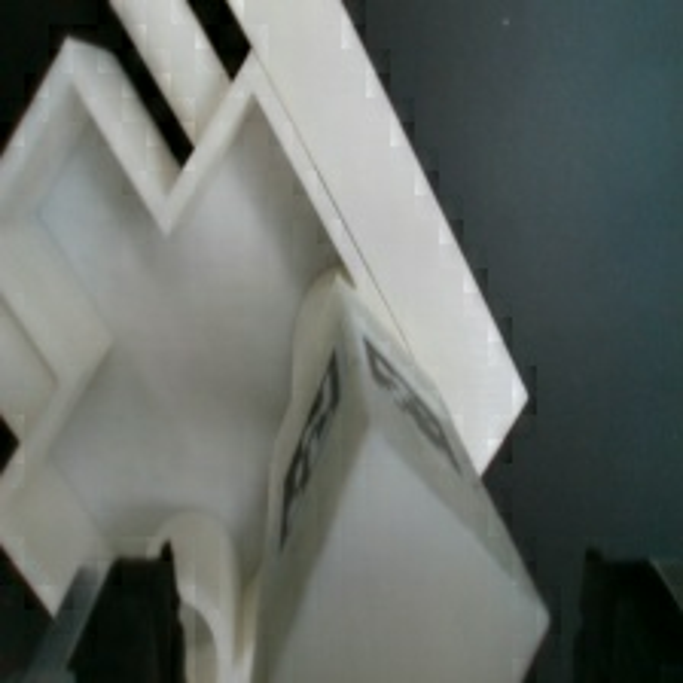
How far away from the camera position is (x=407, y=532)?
66 millimetres

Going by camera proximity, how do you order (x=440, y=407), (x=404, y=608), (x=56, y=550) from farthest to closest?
(x=56, y=550) > (x=440, y=407) > (x=404, y=608)

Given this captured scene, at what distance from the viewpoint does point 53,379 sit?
144 mm

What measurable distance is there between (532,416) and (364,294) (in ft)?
0.27

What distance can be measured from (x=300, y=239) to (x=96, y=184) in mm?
66

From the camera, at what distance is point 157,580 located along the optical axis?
0.08 metres

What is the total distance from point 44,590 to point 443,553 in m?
0.13

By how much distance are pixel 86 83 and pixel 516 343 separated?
0.14 m

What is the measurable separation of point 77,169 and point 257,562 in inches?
3.78

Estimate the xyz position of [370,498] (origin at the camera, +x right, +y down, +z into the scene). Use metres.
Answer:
(0.003, 0.013, 0.066)

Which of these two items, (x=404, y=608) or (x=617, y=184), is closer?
(x=404, y=608)

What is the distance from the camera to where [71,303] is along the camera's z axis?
15.0 cm

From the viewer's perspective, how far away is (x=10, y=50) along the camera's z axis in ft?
0.49

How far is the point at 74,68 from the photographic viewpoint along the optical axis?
0.13 meters

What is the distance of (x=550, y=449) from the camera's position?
18.5 cm

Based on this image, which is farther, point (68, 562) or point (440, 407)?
point (68, 562)

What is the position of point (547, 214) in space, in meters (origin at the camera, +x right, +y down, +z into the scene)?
(0.071, -0.024, 0.172)

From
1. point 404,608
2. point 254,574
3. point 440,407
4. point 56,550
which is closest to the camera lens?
point 404,608

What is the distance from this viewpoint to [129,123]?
0.449 ft

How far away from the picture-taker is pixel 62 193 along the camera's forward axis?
0.507 feet

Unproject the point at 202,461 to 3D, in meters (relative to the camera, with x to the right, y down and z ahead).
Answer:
(-0.051, 0.025, 0.170)

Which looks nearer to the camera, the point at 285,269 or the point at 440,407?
the point at 440,407

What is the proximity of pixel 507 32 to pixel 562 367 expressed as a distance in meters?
0.07
